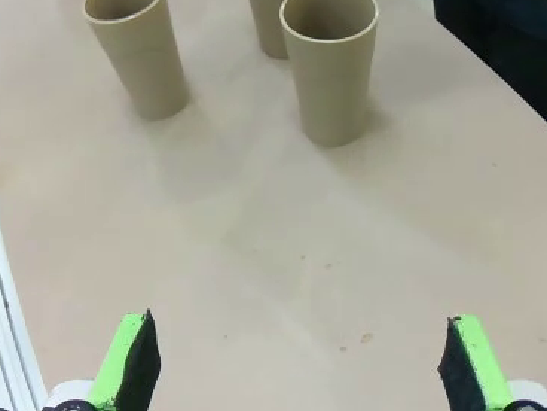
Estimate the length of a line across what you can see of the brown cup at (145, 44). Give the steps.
True size ≈ 7.1 cm
Endpoints: (107, 54), (174, 38)
Apparent size = √((174 - 107)² + (54 - 38)²) = 69 px
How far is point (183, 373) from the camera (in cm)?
44.8
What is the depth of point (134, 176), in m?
0.58
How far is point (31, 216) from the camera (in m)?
0.57
